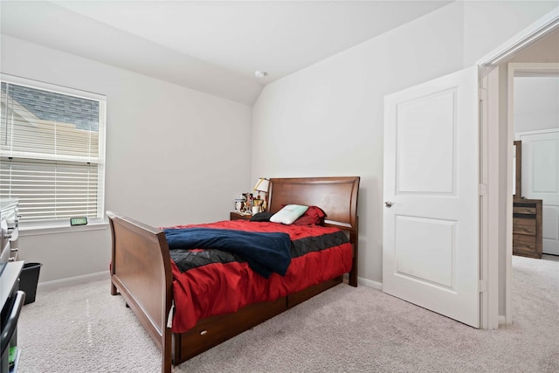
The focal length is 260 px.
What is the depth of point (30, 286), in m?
2.329
